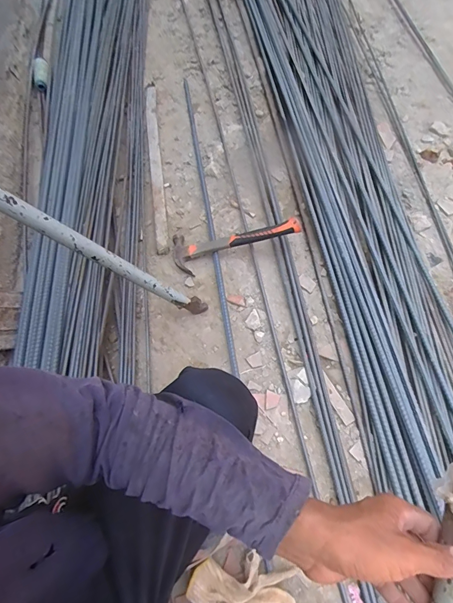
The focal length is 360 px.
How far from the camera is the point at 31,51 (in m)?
1.49

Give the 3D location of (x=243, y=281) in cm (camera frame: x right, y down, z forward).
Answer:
(4.6, -5.0, 92.6)

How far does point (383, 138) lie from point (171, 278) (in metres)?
0.83

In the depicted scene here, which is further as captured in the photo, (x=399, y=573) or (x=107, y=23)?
(x=107, y=23)

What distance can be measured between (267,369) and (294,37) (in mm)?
1392

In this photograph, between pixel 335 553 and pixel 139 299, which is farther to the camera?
pixel 139 299

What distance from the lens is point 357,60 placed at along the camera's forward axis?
4.499ft

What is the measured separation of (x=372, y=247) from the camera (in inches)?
37.02

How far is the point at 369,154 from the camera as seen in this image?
1.10m

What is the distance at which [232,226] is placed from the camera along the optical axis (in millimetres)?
1011

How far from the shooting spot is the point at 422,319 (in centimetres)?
84.4

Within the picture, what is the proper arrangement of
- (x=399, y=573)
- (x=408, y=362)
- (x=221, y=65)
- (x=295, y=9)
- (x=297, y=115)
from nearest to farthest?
(x=399, y=573), (x=408, y=362), (x=297, y=115), (x=221, y=65), (x=295, y=9)

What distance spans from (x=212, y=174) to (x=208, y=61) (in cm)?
63.8

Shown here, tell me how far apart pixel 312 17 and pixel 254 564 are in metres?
1.91

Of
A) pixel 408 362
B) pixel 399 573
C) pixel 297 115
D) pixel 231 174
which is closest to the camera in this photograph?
pixel 399 573

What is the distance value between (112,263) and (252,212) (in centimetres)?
49.2

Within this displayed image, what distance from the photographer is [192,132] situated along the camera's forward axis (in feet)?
3.89

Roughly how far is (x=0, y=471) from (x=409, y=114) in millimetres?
1451

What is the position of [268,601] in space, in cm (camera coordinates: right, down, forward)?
(7.2, 50.7, 60.9)

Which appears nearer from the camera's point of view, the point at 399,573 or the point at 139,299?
the point at 399,573

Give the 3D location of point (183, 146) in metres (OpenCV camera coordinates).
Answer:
(-0.136, -0.493, 1.165)

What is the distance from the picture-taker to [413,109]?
4.014ft

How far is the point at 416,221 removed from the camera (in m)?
0.98
